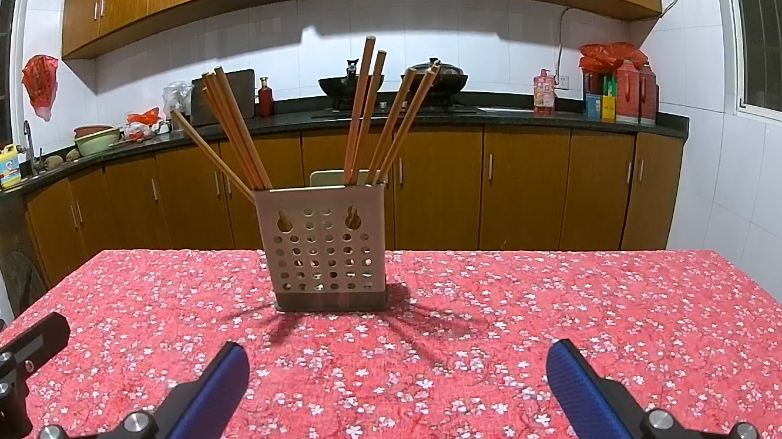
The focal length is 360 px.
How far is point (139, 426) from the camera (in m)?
0.057
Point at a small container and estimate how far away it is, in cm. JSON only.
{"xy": [545, 81], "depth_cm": 175.2}
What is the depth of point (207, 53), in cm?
171.2
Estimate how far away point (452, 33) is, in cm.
173.8
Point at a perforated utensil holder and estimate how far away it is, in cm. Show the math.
Pixel: (323, 235)
Edge pixels: (264, 250), (384, 247)
Size in the image = sqrt((384 - 264)**2 + (250 - 247)**2) = 120 px
True size ~ 12.7 cm
Distance from the camera = focal length * true size / size in the image = 360 * 12.7 / 120 = 38.1 cm
